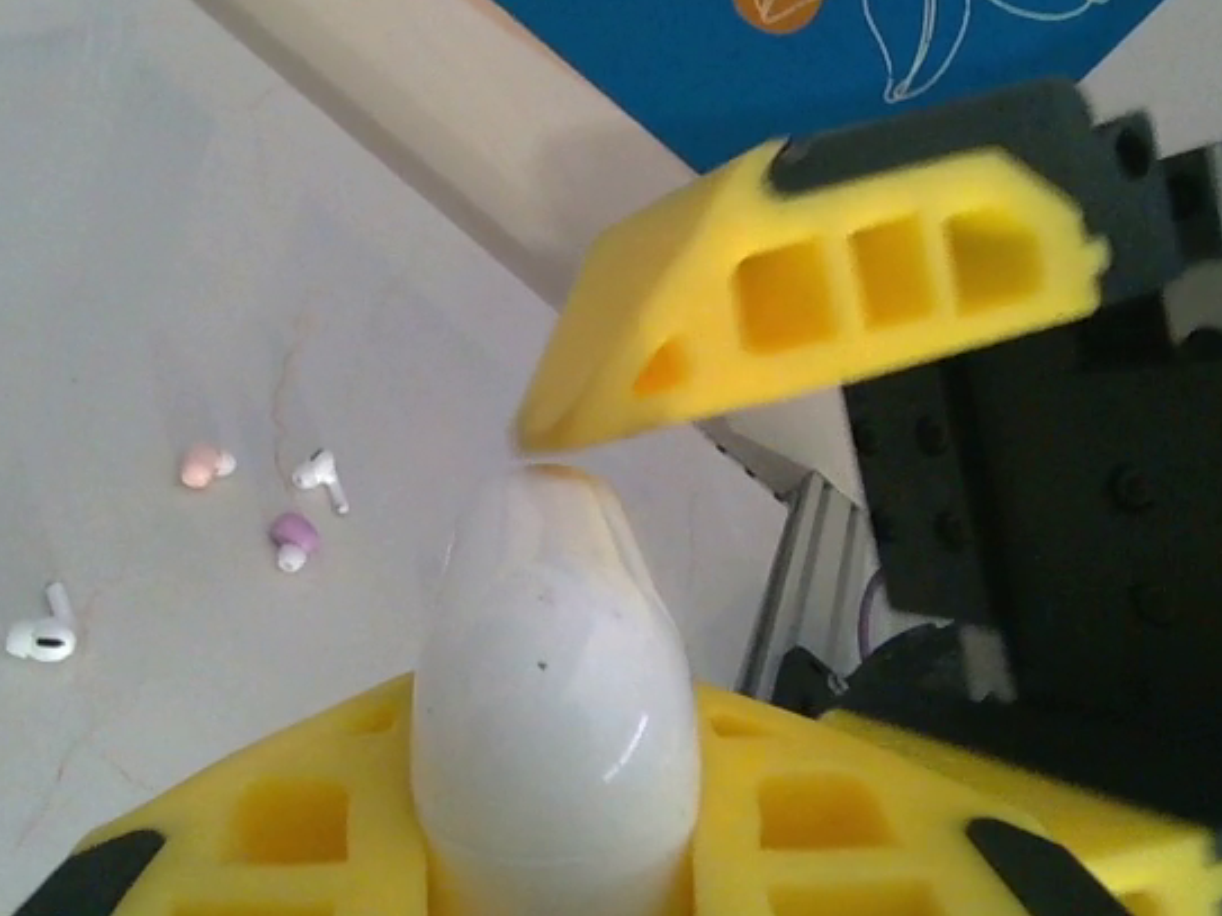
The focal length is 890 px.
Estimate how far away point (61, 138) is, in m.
0.497
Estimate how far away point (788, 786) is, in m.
0.071
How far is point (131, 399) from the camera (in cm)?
40.7
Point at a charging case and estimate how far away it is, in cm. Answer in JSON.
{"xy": [554, 698], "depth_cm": 6.0}
